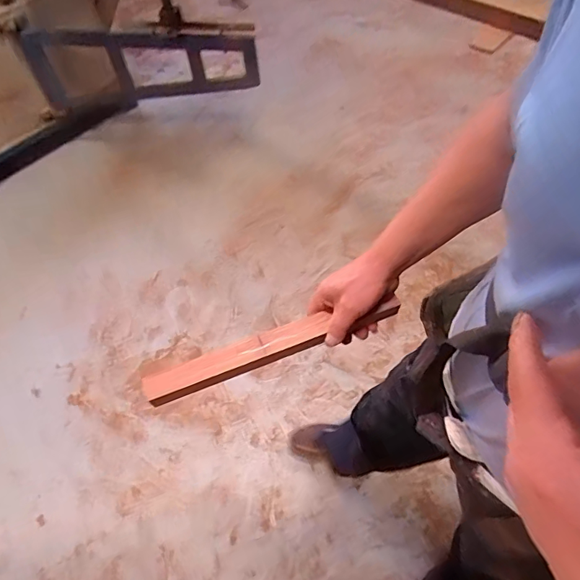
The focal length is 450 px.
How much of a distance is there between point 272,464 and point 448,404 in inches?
35.37

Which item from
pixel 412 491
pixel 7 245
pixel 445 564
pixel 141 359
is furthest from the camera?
pixel 7 245

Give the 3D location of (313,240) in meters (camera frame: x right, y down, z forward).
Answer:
(0.088, -0.182, 1.677)

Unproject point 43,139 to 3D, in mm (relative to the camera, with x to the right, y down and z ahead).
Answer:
(-1024, -623, 1887)

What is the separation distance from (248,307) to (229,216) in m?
0.563

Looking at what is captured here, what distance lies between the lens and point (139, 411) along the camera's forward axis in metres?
1.363

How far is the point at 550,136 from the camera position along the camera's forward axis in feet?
0.866

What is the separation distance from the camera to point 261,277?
1.607 metres

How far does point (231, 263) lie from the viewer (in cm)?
163.4

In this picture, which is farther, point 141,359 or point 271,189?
point 271,189

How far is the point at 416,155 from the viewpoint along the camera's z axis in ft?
6.292

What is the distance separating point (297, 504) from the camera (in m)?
1.203

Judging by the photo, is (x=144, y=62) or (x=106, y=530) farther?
(x=144, y=62)

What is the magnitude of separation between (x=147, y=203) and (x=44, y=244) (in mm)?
431

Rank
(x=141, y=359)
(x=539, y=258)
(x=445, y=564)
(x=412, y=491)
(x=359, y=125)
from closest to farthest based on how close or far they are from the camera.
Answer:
(x=539, y=258) → (x=445, y=564) → (x=412, y=491) → (x=141, y=359) → (x=359, y=125)

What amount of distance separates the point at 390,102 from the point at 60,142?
1.461 meters

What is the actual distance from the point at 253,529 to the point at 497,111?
1.851 metres

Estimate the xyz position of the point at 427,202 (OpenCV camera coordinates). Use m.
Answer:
(0.152, -0.096, 0.504)

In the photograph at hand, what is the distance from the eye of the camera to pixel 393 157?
1.918 meters

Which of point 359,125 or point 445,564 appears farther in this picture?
point 359,125

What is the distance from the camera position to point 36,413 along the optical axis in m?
1.377

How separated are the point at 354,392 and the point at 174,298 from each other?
0.677m

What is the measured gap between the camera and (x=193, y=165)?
1924mm
